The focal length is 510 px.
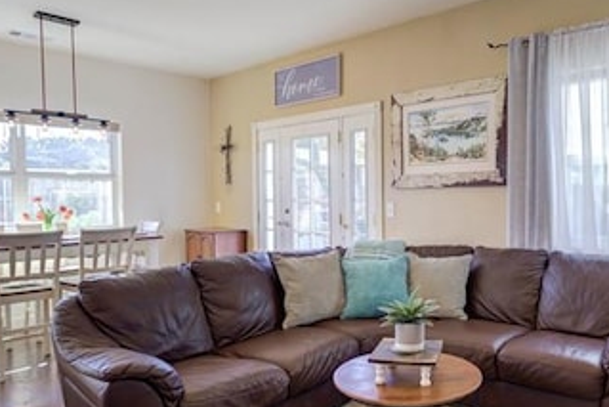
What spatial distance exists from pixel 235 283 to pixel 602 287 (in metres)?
2.19

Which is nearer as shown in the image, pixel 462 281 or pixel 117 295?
pixel 117 295

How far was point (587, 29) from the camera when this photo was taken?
3.03m

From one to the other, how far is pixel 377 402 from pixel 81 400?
1.36m

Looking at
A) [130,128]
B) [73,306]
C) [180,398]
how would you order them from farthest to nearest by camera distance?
1. [130,128]
2. [73,306]
3. [180,398]

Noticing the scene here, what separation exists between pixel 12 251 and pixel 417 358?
301cm

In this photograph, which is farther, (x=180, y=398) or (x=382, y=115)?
(x=382, y=115)

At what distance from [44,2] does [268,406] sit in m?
3.56

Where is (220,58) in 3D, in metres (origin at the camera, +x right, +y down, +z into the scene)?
(-0.83, -1.56, 5.79)

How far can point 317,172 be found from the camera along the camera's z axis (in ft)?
17.1

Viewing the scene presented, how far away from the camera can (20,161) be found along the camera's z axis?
5533 millimetres

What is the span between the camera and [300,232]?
18.0ft

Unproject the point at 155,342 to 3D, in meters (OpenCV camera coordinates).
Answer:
(-0.71, 0.71, 2.75)

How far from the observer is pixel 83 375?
2268 mm

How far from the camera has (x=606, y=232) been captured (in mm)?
2942

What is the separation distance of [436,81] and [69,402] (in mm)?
3253

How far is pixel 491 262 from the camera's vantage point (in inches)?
129

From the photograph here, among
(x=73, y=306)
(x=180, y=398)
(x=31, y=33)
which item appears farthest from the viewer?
(x=31, y=33)

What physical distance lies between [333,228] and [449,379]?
3.02 metres

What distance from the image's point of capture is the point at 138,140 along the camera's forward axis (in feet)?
20.3

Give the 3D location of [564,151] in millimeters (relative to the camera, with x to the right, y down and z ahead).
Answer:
(1752, -348, 3140)

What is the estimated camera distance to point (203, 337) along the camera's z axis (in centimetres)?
293
